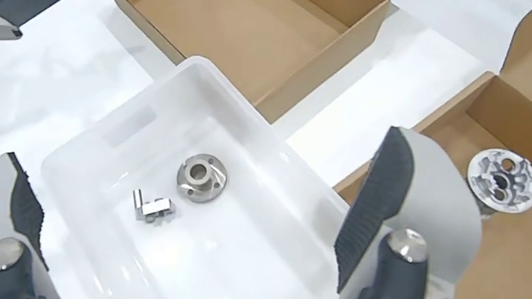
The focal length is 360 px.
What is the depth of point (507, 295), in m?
0.30
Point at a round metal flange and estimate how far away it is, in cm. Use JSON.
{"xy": [203, 178], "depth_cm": 37.8}
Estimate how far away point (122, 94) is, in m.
0.46
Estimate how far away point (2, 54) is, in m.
0.53
